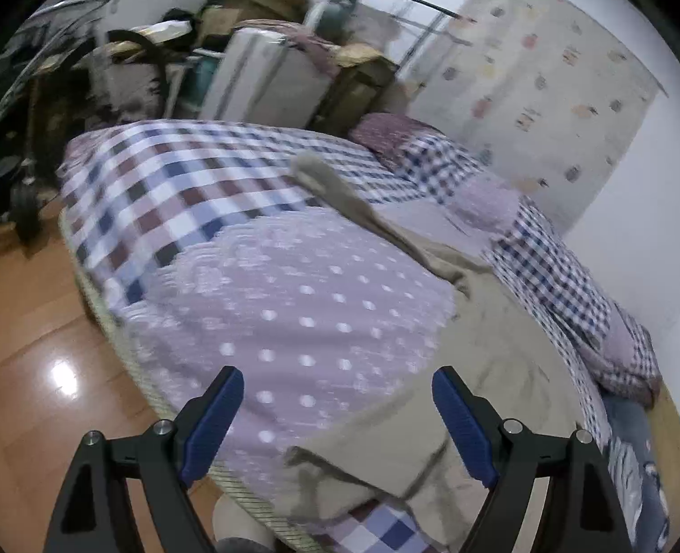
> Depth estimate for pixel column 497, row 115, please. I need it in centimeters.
106.0 centimeters.
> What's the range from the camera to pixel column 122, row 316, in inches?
7.1 inches.
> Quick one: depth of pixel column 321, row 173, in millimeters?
337 millimeters.
